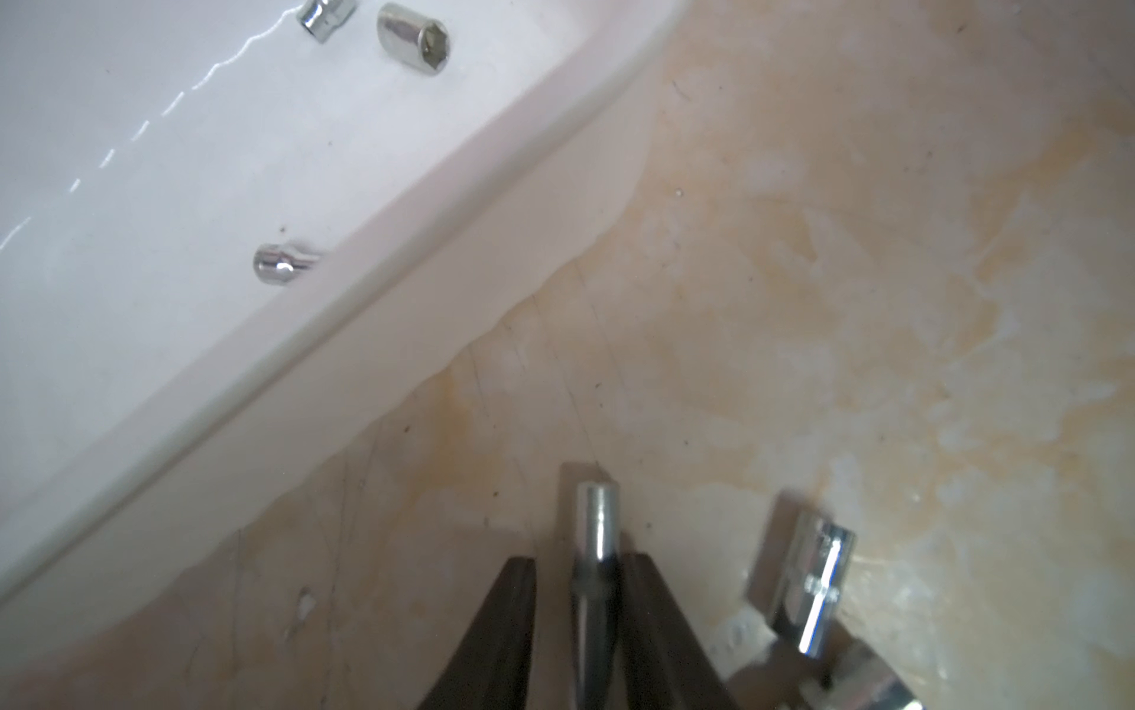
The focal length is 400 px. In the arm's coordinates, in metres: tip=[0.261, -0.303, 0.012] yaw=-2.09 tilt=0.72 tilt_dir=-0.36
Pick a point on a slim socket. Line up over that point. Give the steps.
Slim socket: pixel (594, 522)
Where the gripper would land: (573, 575)
Gap right in the picture ≈ 0.006 m
Gap up in the picture ≈ 0.012 m
Picture right, in the arm's axes = (cos(yaw), sin(yaw)) = (cos(-2.09), sin(-2.09)) = (-0.496, -0.868)
Picture up, in the arm's axes = (-sin(yaw), cos(yaw)) = (0.868, -0.496)
Move = gap right × picture right + gap up × picture up = 0.006 × (-0.496, -0.868) + 0.012 × (0.868, -0.496) = (0.007, -0.011) m
Target = tip + move = (0.261, -0.303) + (0.007, -0.011) = (0.268, -0.314) m
Length of the move = √(0.007² + (-0.011)²) = 0.013 m
Already lined up (within 0.02 m)? 0.013 < 0.02, so yes
